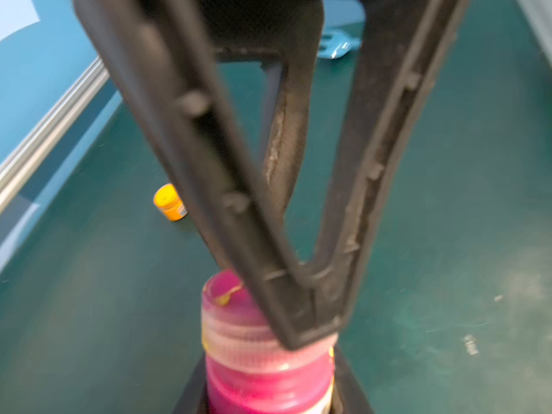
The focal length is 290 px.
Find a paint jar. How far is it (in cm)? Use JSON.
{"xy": [168, 202], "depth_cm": 35.4}
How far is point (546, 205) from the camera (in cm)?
26.1
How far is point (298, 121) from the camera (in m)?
0.100
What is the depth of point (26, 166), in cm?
43.6
